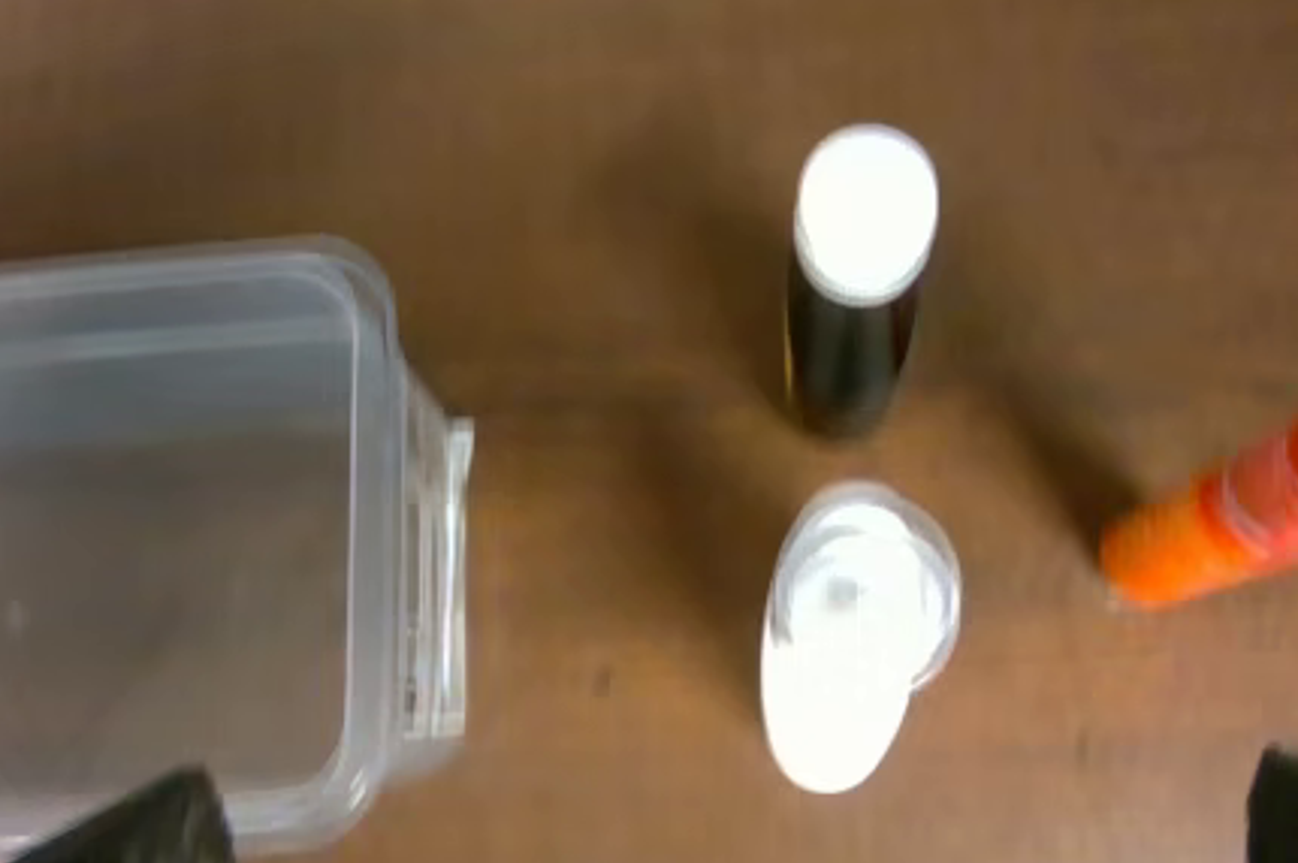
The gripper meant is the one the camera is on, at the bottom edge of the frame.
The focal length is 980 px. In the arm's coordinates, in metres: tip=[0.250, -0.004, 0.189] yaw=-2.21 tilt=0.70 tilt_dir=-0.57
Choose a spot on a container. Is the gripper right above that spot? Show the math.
Container: at (107, 463)
Going straight down, the gripper lands at: (741, 765)
Offset right in the picture ≈ -0.211 m
Offset up in the picture ≈ 0.094 m
Picture right, in the arm's axes = (cos(yaw), sin(yaw)) = (cos(-2.21), sin(-2.21)) = (-0.597, -0.803)
Picture up, in the arm's axes = (-sin(yaw), cos(yaw)) = (0.803, -0.597)
Move = offset right × picture right + offset up × picture up = -0.211 × (-0.597, -0.803) + 0.094 × (0.803, -0.597) = (0.201, 0.113) m
Goal = tip + move = (0.250, -0.004) + (0.201, 0.113) = (0.451, 0.109) m
Length of the move = √(0.201² + 0.113²) = 0.231 m
Lined up (within 0.02 m)? 0.231 ≥ 0.02, so no
